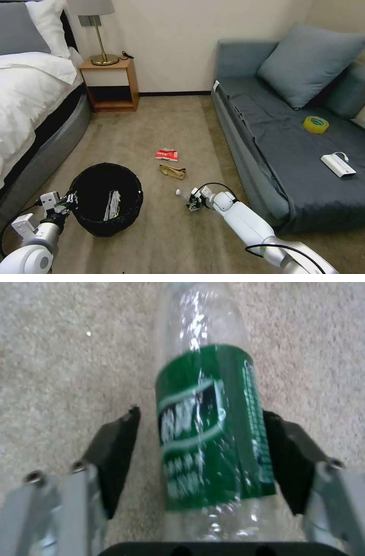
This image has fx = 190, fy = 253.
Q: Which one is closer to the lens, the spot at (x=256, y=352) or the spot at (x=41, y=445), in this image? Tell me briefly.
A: The spot at (x=41, y=445), I think.
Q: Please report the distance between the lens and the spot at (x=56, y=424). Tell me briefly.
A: Maybe 130 mm.
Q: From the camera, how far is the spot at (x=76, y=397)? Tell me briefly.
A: 135 mm, roughly.
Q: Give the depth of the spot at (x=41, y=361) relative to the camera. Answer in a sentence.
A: The camera is 136 mm from the spot at (x=41, y=361).
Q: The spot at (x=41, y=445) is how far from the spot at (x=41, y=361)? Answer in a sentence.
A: That's roughly 46 mm.
